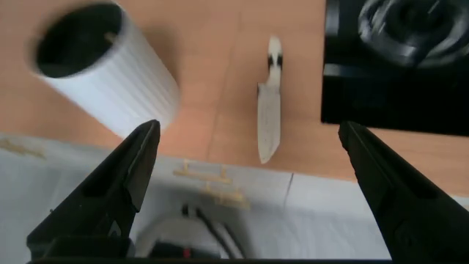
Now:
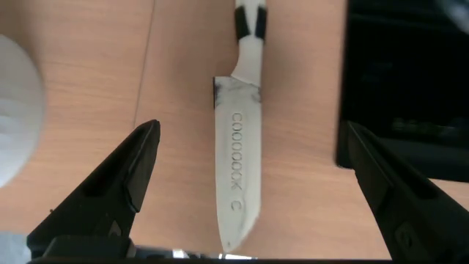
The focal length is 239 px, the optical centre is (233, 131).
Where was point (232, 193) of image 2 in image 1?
[266, 135]
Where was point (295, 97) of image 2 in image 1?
[299, 93]
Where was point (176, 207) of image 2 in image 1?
[236, 144]
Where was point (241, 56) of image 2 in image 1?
[270, 74]
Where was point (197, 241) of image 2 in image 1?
[246, 161]
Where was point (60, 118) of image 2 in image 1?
[183, 105]
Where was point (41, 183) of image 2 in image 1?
[172, 133]
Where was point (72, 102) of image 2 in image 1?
[188, 98]
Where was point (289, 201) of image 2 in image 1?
[296, 142]
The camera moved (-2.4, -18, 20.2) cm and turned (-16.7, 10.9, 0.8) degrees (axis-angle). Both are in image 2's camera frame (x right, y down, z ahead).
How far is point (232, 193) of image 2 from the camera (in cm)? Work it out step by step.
In image 1: (266, 135)
Lens distortion: small
With the camera's turn undone = (266, 135) rotated by (16.7, -10.9, -0.8) degrees = (220, 64)
Parallax in y = 64 - 193 = -129 px
Pixels from centre = 64 - 131 = -67 px
Depth = (focal length · move down - pixels from centre · move ahead) / parallax = (239 · (-18) - (-67) · 20.2) / (-129) = (-4302 - (-1353.4)) / (-129) = -2948.6 / (-129) = 22.9 cm
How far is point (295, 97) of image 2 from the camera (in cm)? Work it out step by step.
In image 1: (299, 93)
Lens distortion: small
With the camera's turn undone = (299, 93) rotated by (16.7, -10.9, -0.8) degrees = (254, 18)
Parallax in y = 18 - 97 = -79 px
Pixels from centre = 18 - 131 = -113 px
Depth = (focal length · move down - pixels from centre · move ahead) / parallax = (239 · (-18) - (-113) · 20.2) / (-79) = (-4302 - (-2282.6)) / (-79) = -2019.4 / (-79) = 25.6 cm
